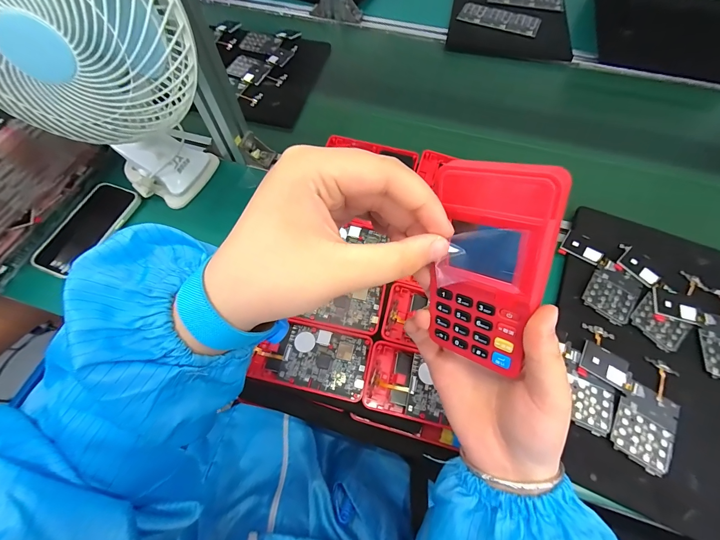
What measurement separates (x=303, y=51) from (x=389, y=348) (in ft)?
2.138

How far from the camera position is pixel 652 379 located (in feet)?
1.137

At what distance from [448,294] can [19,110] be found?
434 mm

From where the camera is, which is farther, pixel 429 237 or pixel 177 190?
pixel 177 190

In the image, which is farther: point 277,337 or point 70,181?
point 70,181

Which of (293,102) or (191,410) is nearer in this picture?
(191,410)

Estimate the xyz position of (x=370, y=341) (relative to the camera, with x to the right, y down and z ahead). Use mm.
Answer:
(10, 69, 304)

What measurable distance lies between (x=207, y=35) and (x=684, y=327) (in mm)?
664

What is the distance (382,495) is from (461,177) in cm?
36.8

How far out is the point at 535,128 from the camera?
2.314ft

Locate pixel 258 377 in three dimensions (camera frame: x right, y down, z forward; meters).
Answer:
(-0.092, 0.098, 0.284)

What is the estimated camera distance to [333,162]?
134mm

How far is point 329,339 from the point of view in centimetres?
30.8

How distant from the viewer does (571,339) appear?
365 mm

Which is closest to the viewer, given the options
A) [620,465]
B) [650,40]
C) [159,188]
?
[620,465]

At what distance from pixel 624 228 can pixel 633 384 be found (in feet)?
0.681

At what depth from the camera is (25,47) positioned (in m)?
0.276

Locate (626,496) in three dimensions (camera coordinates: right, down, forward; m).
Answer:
(0.258, 0.219, 0.303)

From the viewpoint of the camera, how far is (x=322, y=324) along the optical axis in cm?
30.8

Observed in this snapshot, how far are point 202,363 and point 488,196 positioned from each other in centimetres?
16.7

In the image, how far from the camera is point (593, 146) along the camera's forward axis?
2.366 ft

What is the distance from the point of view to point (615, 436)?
31.9cm

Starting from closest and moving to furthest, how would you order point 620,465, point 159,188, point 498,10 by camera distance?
1. point 620,465
2. point 159,188
3. point 498,10
